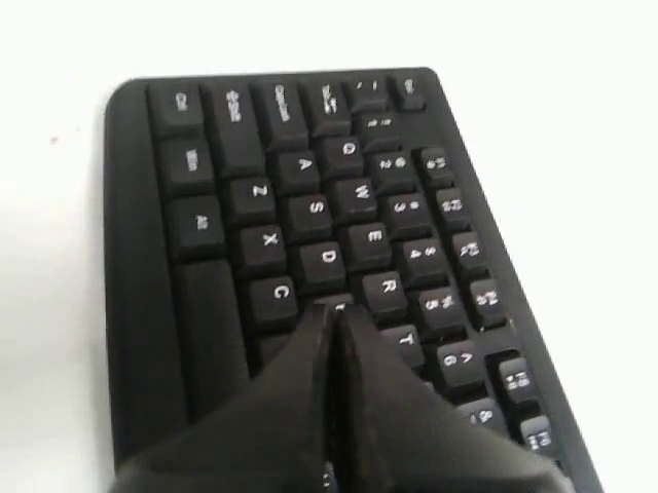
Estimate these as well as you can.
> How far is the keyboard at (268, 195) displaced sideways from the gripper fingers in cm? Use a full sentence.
Measured sideways from the fingers, the position of the keyboard is 2.2 cm left.
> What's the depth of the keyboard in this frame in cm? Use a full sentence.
The keyboard appears at a camera distance of 18.1 cm.
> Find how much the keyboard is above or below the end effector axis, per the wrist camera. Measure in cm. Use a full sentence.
In the gripper's frame, the keyboard sits relative to its pointing line, up or down, at 2.1 cm up.
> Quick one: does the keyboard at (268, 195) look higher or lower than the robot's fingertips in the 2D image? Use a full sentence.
In the 2D image, the keyboard at (268, 195) appears higher than the robot's fingertips.
